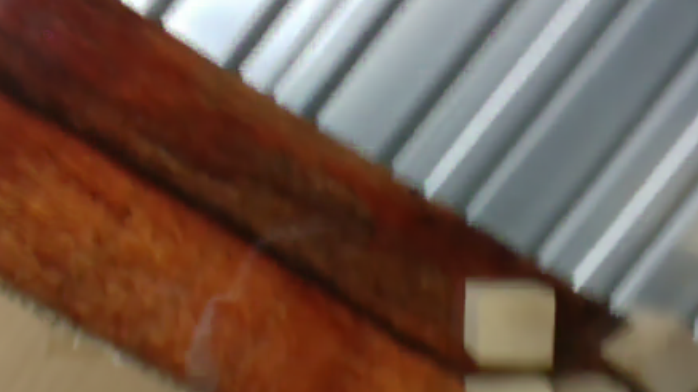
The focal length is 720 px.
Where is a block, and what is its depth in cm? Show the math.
Position in the image: (509, 305)
Edge pixels: (464, 325), (553, 325)
Size in pixels = 553 - 464 = 89 px
True size ~ 3.7 cm
Depth = focal length * true size / size in pixels = 720 * 3.7 / 89 = 29.9 cm
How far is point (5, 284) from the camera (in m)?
0.32
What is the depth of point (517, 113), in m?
0.32
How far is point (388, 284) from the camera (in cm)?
32.3
